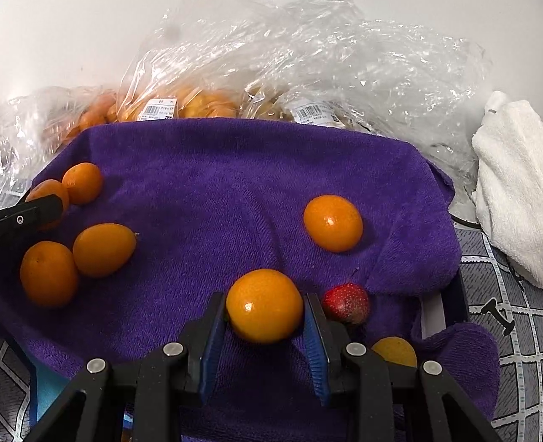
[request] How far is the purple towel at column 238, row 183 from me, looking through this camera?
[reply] Around 196 mm.
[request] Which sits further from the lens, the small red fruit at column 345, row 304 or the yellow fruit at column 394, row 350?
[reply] Looks like the small red fruit.
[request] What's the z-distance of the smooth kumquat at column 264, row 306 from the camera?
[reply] Close to 101 mm.
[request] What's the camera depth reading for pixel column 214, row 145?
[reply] About 213 mm.
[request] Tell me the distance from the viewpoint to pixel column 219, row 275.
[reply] Looks like 142 mm.
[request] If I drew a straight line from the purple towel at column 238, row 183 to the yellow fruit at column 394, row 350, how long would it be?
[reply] Looks like 154 mm.
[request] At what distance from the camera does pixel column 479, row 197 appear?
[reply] Its depth is about 178 mm.
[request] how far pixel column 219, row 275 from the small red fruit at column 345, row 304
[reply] It's about 71 mm.
